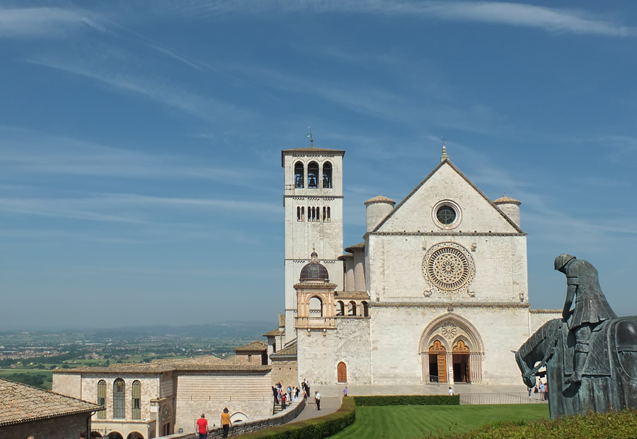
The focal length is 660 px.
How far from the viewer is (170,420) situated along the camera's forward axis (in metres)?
35.8

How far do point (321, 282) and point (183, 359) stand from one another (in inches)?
443

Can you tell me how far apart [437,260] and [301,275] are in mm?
9970

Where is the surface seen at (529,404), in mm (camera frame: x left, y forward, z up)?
(-10809, 34568, -9473)

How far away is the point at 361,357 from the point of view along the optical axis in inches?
1780

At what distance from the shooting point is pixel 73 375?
36693 mm

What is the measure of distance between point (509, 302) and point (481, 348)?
3.77m

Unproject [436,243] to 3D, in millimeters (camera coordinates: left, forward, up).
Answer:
(-8322, 47047, -1665)

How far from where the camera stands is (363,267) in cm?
5327

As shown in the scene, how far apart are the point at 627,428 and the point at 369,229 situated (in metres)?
37.0

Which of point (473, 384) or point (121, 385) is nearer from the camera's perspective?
point (121, 385)

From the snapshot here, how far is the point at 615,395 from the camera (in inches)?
610

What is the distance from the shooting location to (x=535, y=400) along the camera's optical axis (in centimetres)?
3622

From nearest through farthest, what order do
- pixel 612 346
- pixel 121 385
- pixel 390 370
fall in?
pixel 612 346
pixel 121 385
pixel 390 370

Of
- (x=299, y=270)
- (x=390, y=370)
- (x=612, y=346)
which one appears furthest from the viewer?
(x=299, y=270)

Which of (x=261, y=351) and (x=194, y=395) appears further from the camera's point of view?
(x=261, y=351)

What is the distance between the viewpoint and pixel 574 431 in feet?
40.4

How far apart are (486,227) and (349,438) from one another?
2661cm

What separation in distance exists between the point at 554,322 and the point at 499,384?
30375mm

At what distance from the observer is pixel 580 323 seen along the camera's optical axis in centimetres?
1617

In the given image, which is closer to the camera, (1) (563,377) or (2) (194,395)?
(1) (563,377)

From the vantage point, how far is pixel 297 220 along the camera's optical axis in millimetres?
63088

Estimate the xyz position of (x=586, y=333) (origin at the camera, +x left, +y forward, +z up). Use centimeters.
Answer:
(-644, 1615, -274)
